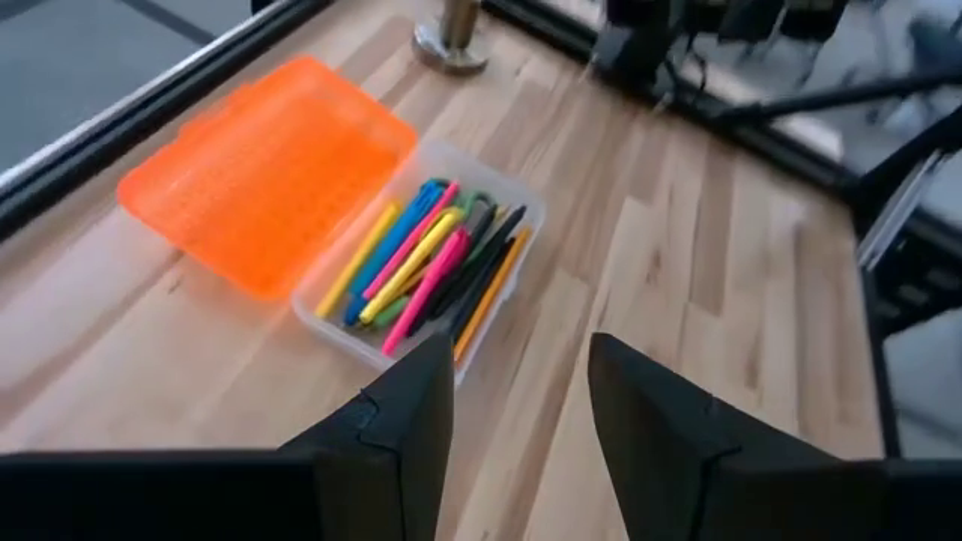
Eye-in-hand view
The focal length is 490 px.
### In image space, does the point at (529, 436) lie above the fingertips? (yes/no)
No

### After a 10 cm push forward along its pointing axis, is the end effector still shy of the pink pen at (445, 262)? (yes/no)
Yes

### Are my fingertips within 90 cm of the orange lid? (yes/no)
Yes

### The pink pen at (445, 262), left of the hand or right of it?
left

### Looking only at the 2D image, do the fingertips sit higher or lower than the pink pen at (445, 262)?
Lower

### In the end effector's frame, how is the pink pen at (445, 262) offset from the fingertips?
Left by 4.3 cm, then down by 7.1 cm, then forward by 28.2 cm

